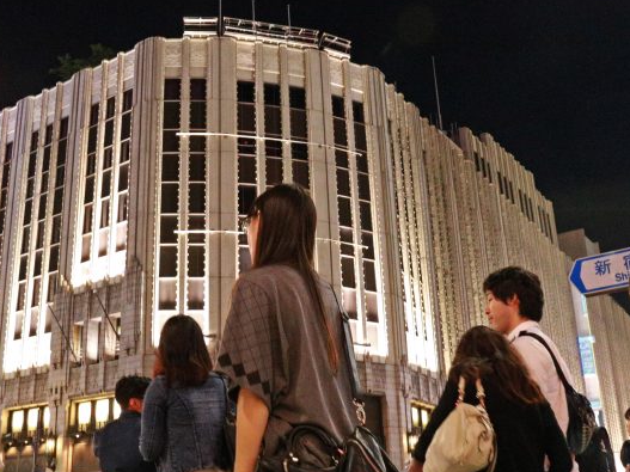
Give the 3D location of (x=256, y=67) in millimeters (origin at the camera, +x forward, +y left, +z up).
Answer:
(39432, 3184, 9073)

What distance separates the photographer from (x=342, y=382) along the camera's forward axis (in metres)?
2.63

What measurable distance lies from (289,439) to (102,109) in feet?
130

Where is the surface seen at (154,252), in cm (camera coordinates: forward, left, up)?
(3498, 771, -79)

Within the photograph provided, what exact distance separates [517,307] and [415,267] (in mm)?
36682

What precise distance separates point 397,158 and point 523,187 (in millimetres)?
27195

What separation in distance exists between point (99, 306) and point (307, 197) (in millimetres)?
34199

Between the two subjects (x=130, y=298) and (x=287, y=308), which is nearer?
(x=287, y=308)

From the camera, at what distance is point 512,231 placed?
2286 inches

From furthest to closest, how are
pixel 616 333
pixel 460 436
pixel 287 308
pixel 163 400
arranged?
1. pixel 616 333
2. pixel 163 400
3. pixel 460 436
4. pixel 287 308

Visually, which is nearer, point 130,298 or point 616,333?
point 130,298

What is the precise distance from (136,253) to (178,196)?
3.57 m

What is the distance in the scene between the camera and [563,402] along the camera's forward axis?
13.1ft

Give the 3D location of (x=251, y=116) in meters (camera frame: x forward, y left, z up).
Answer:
(38.37, 3.35, 6.26)

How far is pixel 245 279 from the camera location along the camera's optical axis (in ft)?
8.60

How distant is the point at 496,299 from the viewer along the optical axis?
4.41 meters

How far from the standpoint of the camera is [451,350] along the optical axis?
4229 cm

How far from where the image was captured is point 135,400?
5242 mm

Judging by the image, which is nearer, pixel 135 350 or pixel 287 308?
pixel 287 308

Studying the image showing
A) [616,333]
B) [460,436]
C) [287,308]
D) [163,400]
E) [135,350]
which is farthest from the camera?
[616,333]

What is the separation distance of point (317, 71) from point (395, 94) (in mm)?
5710

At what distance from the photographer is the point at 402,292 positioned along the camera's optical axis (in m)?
38.4

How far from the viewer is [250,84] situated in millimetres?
39327
